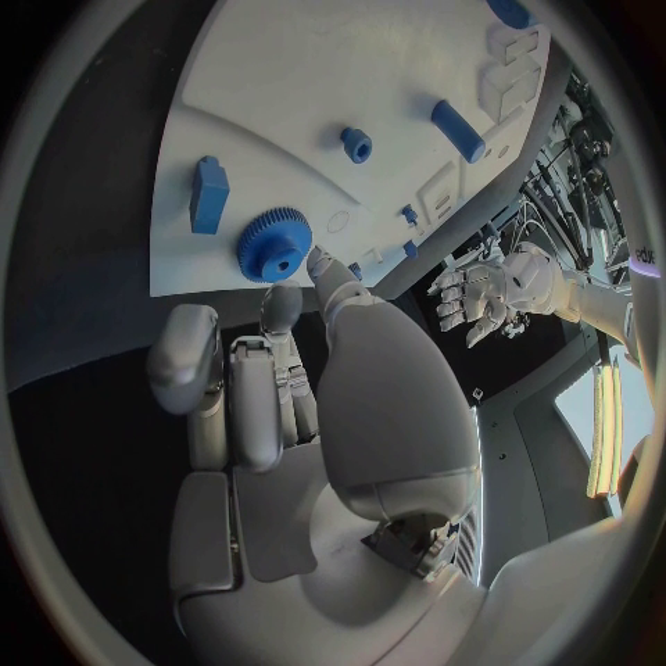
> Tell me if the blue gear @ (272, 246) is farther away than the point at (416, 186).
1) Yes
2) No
2
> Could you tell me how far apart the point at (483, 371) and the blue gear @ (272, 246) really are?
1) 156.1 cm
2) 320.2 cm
2
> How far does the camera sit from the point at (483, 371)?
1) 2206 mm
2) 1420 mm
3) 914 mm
1
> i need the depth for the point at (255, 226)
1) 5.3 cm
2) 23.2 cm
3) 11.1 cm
3
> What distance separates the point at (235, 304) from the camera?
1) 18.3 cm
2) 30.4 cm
1
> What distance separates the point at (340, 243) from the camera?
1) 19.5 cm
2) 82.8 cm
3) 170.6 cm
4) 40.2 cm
1
